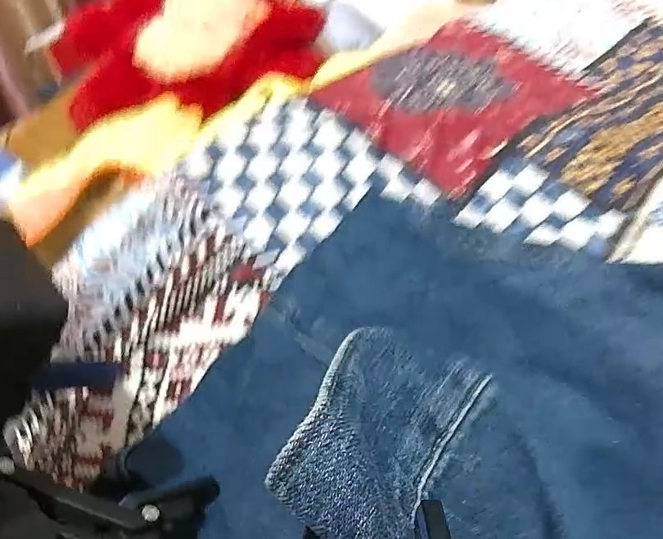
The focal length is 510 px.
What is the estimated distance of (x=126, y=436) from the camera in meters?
0.26

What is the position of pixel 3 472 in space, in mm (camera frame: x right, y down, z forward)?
(-128, 68, 151)

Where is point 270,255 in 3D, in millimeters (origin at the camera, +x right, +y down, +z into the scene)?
(-37, -9, 307)

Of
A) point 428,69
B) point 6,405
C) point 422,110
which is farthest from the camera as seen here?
point 428,69

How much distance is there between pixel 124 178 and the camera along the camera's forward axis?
0.990ft

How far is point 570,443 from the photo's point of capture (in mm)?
167

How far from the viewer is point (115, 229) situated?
283 millimetres

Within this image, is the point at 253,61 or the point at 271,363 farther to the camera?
the point at 253,61

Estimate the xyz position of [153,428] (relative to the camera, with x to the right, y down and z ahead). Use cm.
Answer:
(-9.1, 7.6, 23.4)

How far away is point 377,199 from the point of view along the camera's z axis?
0.30 m

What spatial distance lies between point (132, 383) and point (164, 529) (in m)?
0.11

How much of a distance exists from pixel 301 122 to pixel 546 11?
295 mm

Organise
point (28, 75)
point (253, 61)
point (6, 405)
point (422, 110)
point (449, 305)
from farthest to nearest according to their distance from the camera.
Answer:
1. point (28, 75)
2. point (253, 61)
3. point (422, 110)
4. point (449, 305)
5. point (6, 405)

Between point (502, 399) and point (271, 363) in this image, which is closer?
point (502, 399)

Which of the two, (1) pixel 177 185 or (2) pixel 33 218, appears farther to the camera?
(1) pixel 177 185

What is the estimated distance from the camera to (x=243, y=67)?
1.610 feet

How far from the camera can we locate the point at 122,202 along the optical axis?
0.961ft

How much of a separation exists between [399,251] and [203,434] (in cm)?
13.9

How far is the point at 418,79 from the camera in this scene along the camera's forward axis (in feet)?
1.27

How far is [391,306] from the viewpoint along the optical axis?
0.25 m

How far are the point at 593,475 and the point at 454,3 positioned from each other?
0.51 meters

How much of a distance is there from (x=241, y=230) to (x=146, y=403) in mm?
119

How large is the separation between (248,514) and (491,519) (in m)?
0.10
